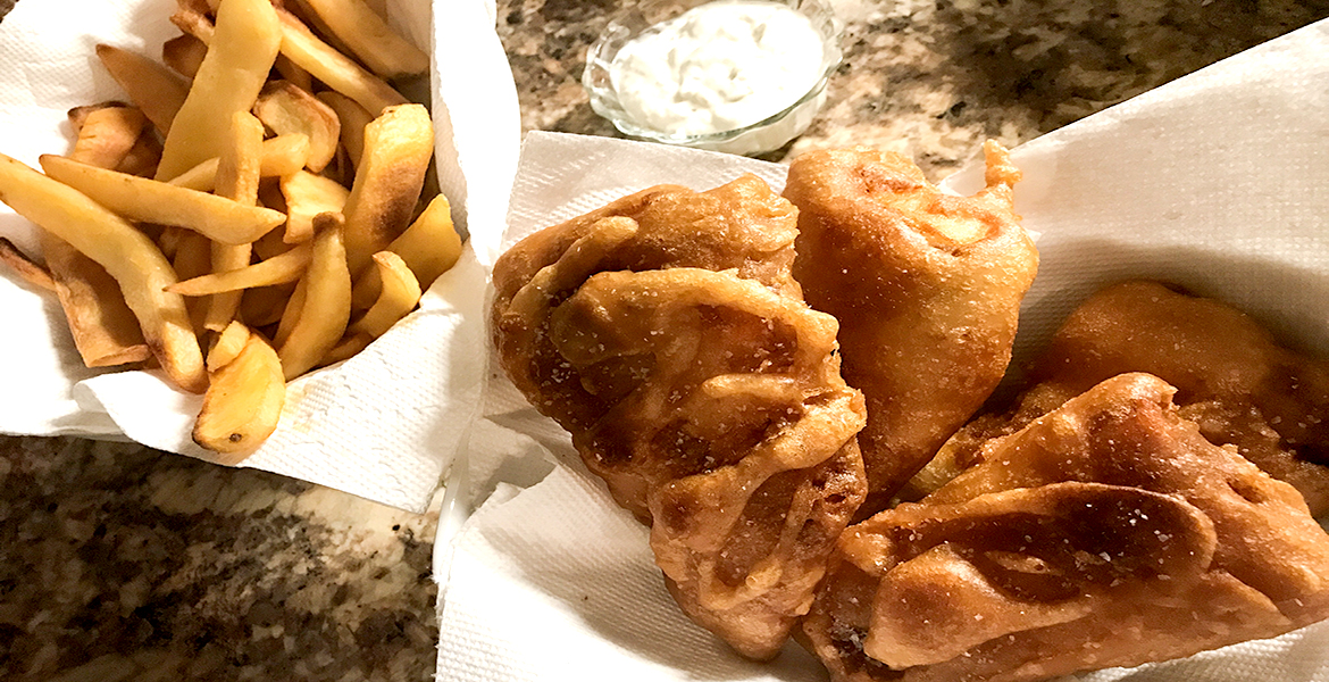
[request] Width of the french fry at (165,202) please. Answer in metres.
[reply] About 0.011 m.
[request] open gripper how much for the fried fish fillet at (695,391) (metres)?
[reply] About 0.070 m.
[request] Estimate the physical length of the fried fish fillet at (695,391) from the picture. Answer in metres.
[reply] About 0.109 m.
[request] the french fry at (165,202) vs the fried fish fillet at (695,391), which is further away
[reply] The french fry.
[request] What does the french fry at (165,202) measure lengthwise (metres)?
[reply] About 0.074 m.
